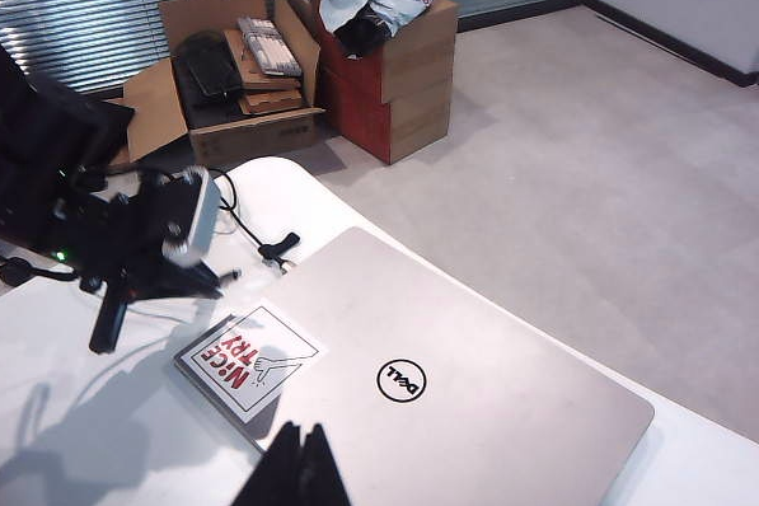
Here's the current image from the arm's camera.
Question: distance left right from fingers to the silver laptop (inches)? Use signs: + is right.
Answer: 3.3

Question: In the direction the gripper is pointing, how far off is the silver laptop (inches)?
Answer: 9.2

